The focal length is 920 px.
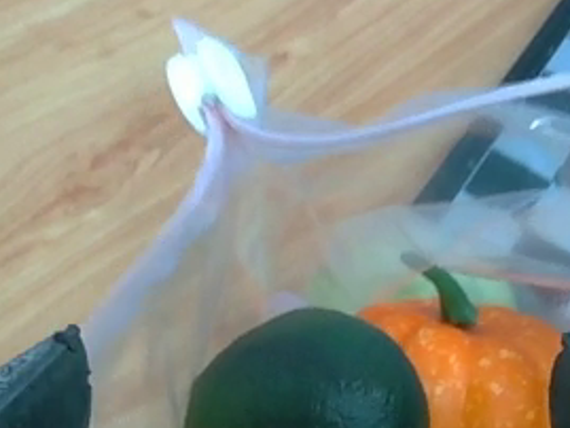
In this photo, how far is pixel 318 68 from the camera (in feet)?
1.760

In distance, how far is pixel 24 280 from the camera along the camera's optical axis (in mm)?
430

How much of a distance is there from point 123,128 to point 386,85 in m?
0.153

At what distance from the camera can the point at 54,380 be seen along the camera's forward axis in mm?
128

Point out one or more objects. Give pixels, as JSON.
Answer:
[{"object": "open zip-top bag", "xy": [147, 346]}]

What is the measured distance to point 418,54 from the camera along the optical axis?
55.4 centimetres

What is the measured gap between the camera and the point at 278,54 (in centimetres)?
53.9

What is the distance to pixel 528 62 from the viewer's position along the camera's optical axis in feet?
1.669

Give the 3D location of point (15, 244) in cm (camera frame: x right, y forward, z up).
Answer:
(-12.7, 44.1, -1.5)

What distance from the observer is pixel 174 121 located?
1.636 feet

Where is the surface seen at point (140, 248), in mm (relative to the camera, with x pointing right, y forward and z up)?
(-69, 449, -17)

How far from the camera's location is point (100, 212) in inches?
18.03
